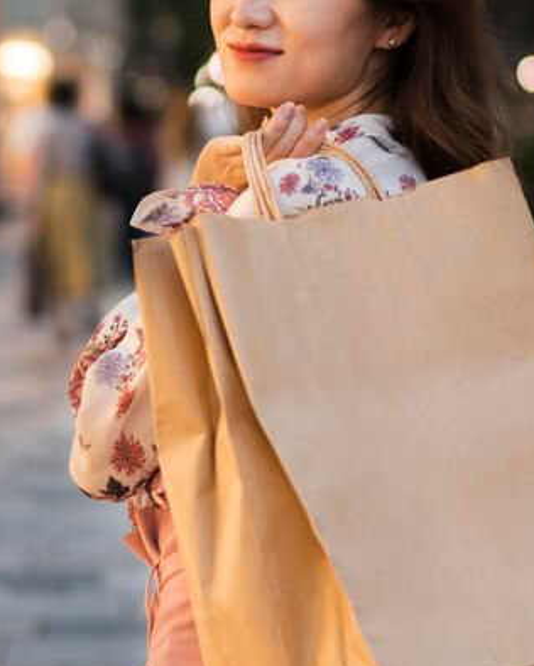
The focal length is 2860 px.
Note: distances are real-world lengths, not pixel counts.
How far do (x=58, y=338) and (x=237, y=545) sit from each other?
54.4ft

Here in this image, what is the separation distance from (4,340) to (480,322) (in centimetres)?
1690

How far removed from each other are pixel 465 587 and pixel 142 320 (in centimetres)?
40

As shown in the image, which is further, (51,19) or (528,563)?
(51,19)

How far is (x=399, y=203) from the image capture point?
2.76 meters

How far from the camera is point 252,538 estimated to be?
2.60 m

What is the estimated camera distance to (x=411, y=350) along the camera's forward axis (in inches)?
106

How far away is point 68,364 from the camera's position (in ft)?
57.3

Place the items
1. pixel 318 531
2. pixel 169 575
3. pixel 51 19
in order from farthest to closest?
pixel 51 19 → pixel 169 575 → pixel 318 531

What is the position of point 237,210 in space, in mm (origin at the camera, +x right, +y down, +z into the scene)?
(-29, -121, 2830)

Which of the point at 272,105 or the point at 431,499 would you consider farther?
the point at 272,105

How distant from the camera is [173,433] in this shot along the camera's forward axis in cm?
268

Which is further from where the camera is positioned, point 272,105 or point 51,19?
point 51,19

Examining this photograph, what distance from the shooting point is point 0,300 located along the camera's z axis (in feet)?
80.1

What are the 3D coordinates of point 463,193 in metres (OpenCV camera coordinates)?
(0.19, -0.14, 2.80)

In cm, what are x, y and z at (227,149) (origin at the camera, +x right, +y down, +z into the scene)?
(-4, -19, 300)

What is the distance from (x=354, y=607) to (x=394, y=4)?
2.80ft

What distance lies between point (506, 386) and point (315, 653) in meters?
0.33

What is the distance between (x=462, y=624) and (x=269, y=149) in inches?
22.8

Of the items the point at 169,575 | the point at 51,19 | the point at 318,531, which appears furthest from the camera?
the point at 51,19

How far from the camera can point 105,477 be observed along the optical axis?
298 centimetres

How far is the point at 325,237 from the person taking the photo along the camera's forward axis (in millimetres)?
2678

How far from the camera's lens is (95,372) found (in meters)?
2.96
